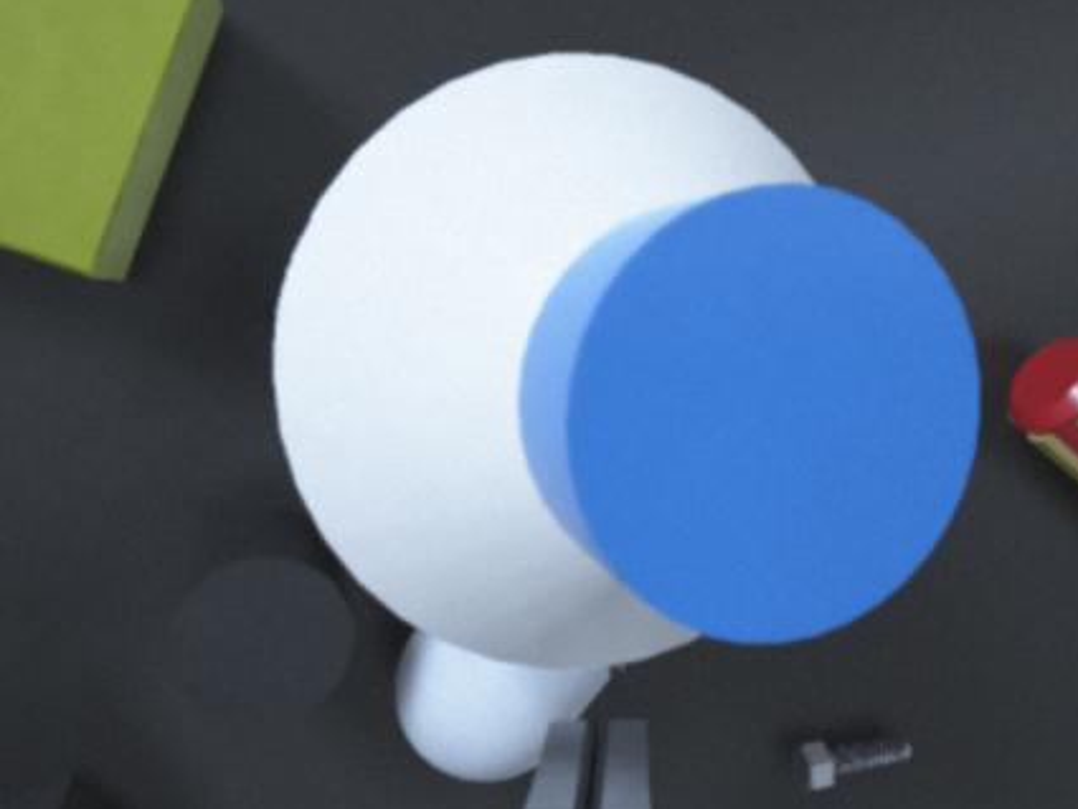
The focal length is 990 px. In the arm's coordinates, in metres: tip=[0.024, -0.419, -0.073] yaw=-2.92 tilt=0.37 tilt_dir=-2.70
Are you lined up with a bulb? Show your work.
Bulb: pixel (485, 708)
Going straight down, the gripper lands at: (559, 685)
Error right in the image ≈ -0.013 m
Error up in the image ≈ 0.000 m
Image right, in the arm's axes = (cos(yaw), sin(yaw)) = (cos(-2.92), sin(-2.92)) = (-0.976, -0.220)
Image up, in the arm's axes = (-sin(yaw), cos(yaw)) = (0.220, -0.976)
Move = error right × image right + error up × image up = -0.013 × (-0.976, -0.220) + 0.000 × (0.220, -0.976) = (0.013, 0.003) m
Goal = tip + move = (0.024, -0.419) + (0.013, 0.003) = (0.037, -0.416) m
Length of the move = √(0.013² + 0.003²) = 0.013 m
Lined up (within 0.02 m)? 0.013 < 0.02, so yes
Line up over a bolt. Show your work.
Bolt: pixel (845, 759)
Going straight down, the gripper lands at: (559, 685)
Error right in the image ≈ 0.071 m
Error up in the image ≈ -0.037 m
Image right, in the arm's axes = (cos(yaw), sin(yaw)) = (cos(-2.92), sin(-2.92)) = (-0.976, -0.220)
Image up, in the arm's axes = (-sin(yaw), cos(yaw)) = (0.220, -0.976)
Move = error right × image right + error up × image up = 0.071 × (-0.976, -0.220) + (-0.037) × (0.220, -0.976) = (-0.077, 0.020) m
Goal = tip + move = (0.024, -0.419) + (-0.077, 0.020) = (-0.053, -0.399) m
Length of the move = √((-0.077)² + 0.020²) = 0.080 m
Lined up to begin with (within 0.02 m)? 0.080 ≥ 0.02, so no
